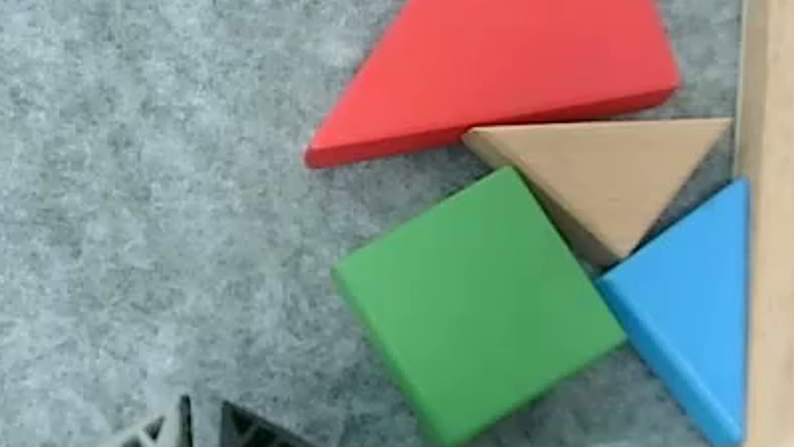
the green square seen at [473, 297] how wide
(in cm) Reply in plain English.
The physical width of the green square seen at [473, 297] comes out to 3.8 cm.
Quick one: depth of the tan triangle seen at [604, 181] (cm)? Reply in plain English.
Along the camera's viewing axis, the tan triangle seen at [604, 181] is 16.1 cm out.
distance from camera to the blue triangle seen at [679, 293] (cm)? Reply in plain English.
The blue triangle seen at [679, 293] is at a depth of 16.0 cm.
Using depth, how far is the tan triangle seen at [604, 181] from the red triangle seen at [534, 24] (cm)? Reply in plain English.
From the tan triangle seen at [604, 181] to the red triangle seen at [534, 24] it is 3.2 cm.
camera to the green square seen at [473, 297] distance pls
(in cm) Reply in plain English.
From the look of it, the green square seen at [473, 297] is 15.5 cm from the camera.
